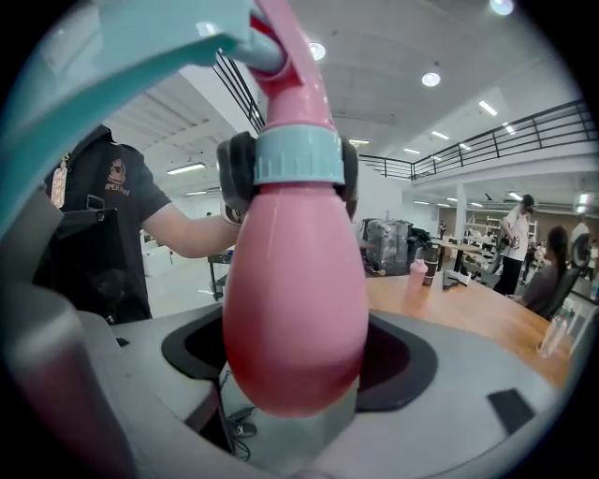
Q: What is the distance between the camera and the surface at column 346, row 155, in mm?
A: 66 millimetres
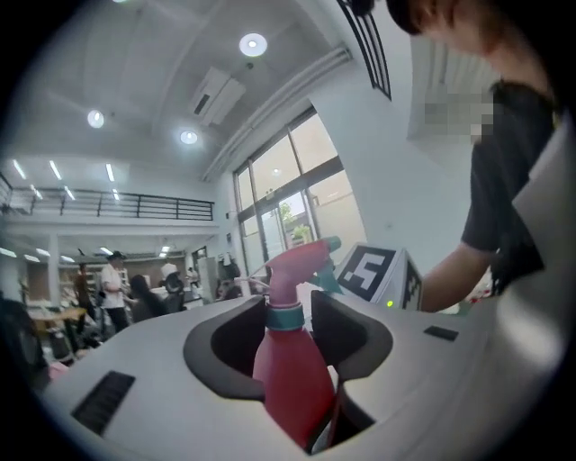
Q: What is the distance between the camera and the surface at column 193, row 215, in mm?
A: 3527 millimetres
